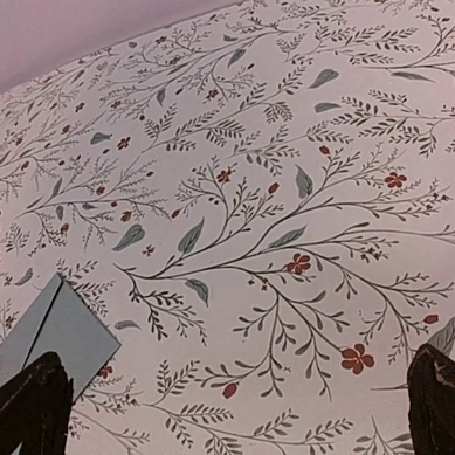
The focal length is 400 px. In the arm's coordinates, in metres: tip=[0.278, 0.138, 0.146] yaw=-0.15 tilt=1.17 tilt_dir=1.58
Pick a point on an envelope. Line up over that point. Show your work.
Envelope: at (57, 325)
Spot straight below the gripper: (329, 411)
Offset right in the image ≈ -0.216 m
Offset up in the image ≈ 0.077 m
Image right, in the arm's axes = (cos(yaw), sin(yaw)) = (cos(-0.15), sin(-0.15)) = (0.989, -0.149)
Image up, in the arm's axes = (-sin(yaw), cos(yaw)) = (0.149, 0.989)
Move = offset right × image right + offset up × image up = -0.216 × (0.989, -0.149) + 0.077 × (0.149, 0.989) = (-0.202, 0.108) m
New position = tip + move = (0.278, 0.138) + (-0.202, 0.108) = (0.076, 0.246) m
Distance to move = √((-0.202)² + 0.108²) = 0.229 m
Lined up before the move (within 0.02 m)? 0.229 ≥ 0.02, so no
